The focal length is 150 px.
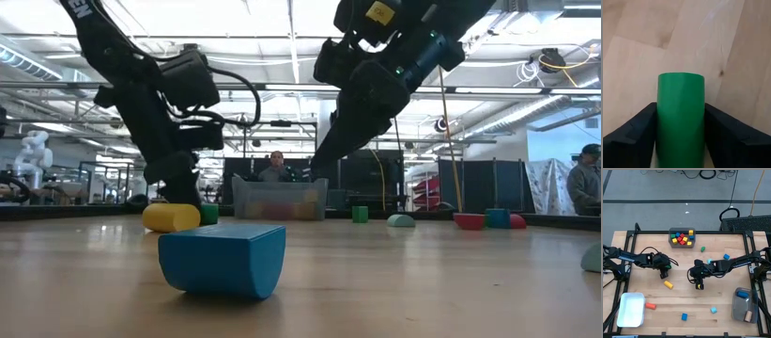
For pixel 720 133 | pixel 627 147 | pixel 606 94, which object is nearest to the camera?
pixel 627 147

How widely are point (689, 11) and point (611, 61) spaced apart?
68 millimetres

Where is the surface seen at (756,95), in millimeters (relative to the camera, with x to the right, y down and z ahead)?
(45, 7, 106)

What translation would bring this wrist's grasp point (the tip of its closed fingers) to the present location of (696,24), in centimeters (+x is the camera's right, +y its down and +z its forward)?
(1.3, -6.3, 0.1)

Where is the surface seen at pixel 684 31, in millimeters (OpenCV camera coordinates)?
(-3, -37, 109)

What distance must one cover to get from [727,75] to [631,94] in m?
0.067

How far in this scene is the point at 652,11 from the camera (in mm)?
110

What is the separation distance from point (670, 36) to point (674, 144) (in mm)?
72

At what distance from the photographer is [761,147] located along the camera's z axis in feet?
0.170

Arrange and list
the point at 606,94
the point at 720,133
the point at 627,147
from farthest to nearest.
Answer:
the point at 606,94
the point at 720,133
the point at 627,147

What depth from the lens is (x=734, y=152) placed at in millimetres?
67

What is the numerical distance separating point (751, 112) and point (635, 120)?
0.241 feet

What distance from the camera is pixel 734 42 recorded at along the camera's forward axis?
110 mm

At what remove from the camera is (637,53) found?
10.5cm

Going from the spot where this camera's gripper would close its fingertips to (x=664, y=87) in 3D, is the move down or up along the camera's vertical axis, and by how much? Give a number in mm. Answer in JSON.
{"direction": "up", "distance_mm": 18}

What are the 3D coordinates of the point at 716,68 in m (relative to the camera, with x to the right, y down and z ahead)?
(0.019, -0.010, 0.107)

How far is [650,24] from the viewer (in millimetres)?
109

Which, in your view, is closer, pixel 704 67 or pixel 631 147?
pixel 631 147

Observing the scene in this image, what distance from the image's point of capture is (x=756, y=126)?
0.338ft

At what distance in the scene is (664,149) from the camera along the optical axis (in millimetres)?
82

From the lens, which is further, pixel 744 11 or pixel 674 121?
pixel 744 11

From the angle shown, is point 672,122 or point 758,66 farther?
point 758,66

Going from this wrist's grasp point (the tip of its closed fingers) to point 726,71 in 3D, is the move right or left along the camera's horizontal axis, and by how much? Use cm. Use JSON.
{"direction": "right", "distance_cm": 3.3}

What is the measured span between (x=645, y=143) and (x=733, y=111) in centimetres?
6.1

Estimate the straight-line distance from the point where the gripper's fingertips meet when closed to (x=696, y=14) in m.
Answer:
0.072

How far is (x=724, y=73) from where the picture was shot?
107 millimetres

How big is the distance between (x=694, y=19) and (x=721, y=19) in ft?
0.064
